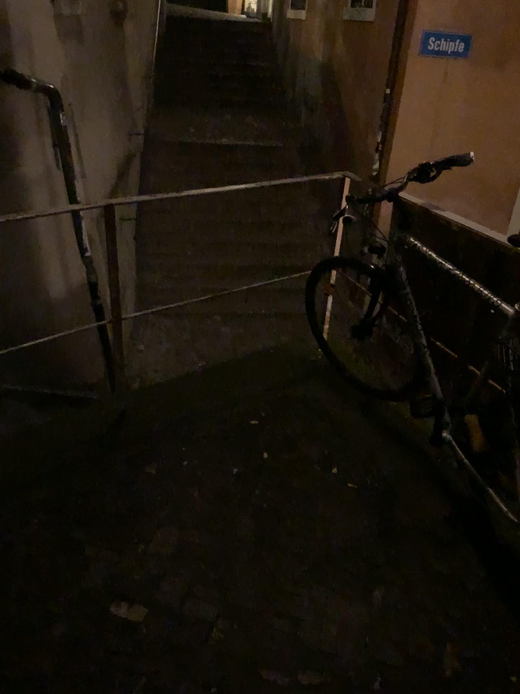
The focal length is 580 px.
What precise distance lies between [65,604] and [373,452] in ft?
4.13

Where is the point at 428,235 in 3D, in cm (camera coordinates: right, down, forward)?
(63, -39, 217)

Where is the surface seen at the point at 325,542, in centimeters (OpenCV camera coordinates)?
(22, 66, 188)

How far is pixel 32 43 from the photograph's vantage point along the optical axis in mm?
3355

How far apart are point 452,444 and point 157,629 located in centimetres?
104

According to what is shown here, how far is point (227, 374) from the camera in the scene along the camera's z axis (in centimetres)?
279

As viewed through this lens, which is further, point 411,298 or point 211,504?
point 411,298

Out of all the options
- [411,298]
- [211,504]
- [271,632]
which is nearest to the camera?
[271,632]

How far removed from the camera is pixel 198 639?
1.54 meters

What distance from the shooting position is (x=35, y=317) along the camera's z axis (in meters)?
3.70

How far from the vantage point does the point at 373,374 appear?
264cm

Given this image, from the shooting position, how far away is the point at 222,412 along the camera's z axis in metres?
2.50

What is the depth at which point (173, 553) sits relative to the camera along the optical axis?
5.90 ft

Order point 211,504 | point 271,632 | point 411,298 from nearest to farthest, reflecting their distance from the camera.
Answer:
point 271,632
point 211,504
point 411,298

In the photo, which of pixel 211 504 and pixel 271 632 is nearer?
pixel 271 632

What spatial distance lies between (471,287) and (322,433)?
3.15 ft

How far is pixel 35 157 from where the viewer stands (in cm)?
337

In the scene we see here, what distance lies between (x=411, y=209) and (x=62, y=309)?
257cm

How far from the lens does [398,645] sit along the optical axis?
157 cm

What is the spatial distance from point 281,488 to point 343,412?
60 cm

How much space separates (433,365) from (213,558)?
38.5 inches

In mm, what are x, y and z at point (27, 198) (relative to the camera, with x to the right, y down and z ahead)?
(-1350, -824, 3357)
